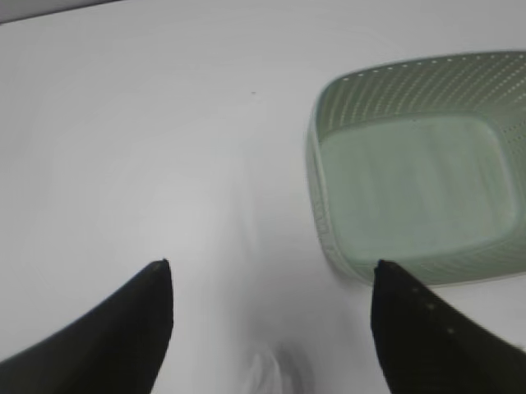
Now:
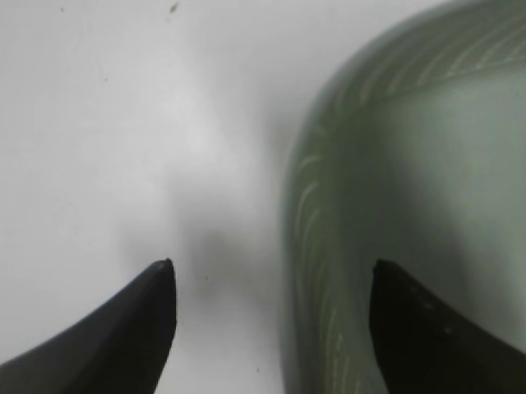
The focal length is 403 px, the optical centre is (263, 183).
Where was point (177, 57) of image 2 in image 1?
[221, 108]
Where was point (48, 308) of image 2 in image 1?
[148, 226]
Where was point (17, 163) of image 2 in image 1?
[143, 152]
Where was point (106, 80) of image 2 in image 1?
[189, 117]
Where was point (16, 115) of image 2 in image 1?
[146, 130]
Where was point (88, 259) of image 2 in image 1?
[171, 201]
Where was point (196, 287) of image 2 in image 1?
[225, 218]
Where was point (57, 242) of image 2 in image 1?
[157, 191]
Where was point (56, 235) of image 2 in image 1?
[157, 188]
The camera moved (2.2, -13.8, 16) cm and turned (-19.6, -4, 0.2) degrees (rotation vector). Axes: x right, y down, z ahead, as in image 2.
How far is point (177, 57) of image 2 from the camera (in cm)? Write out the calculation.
Same point in image 1: (221, 108)
Lens distortion: small
Corrected for the turn = (221, 108) rotated by (19.6, 4, -0.2) degrees = (245, -50)
Shift in y = -50 - 57 = -107 px
Pixels from centre = -50 - 183 = -233 px
Depth = (focal length · move down - pixels from centre · move ahead) / shift = (403 · (-13.8) - (-233) · 16) / (-107) = (-5561.4 - (-3728)) / (-107) = -1833.4 / (-107) = 17.1 cm
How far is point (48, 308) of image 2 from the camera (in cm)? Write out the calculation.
Same point in image 1: (148, 226)
Lens distortion: small
Corrected for the turn = (148, 226) rotated by (19.6, 4, -0.2) degrees = (176, 87)
Shift in y = 87 - 308 = -221 px
Pixels from centre = 87 - 183 = -96 px
Depth = (focal length · move down - pixels from centre · move ahead) / shift = (403 · (-13.8) - (-96) · 16) / (-221) = (-5561.4 - (-1536)) / (-221) = -4025.4 / (-221) = 18.2 cm
